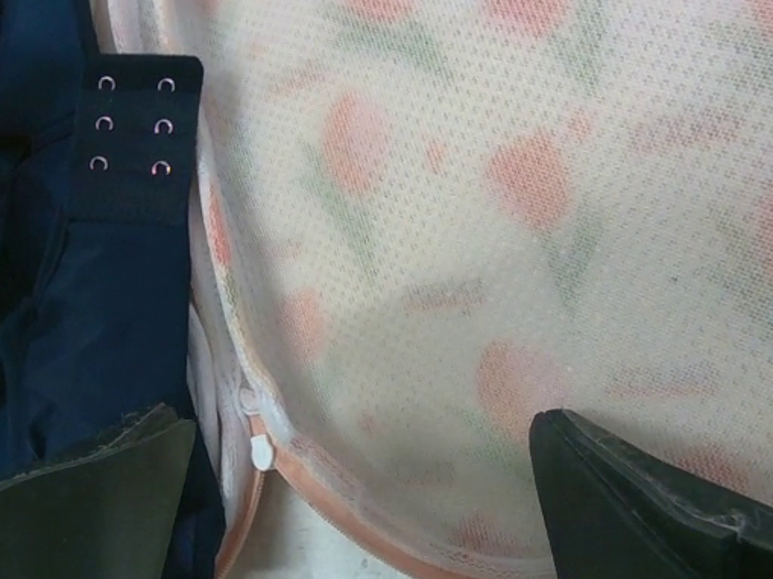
From the tips of the fingers, how far is it to the laundry bag located at x=623, y=199? Use centimetres. Use a full sentence.
Answer: The separation between the fingertips and the laundry bag located at x=623, y=199 measures 7.7 cm.
